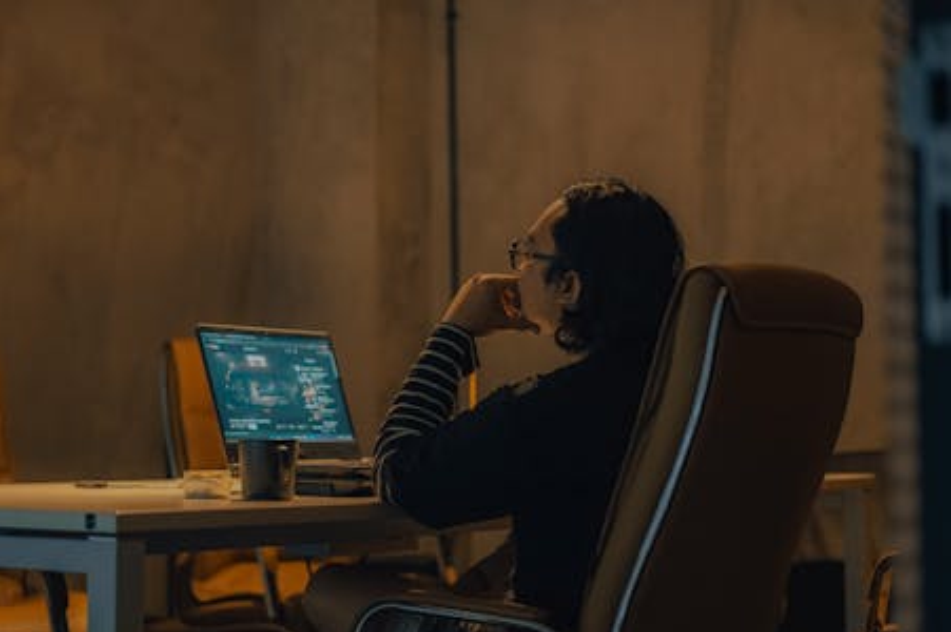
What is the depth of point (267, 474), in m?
2.357
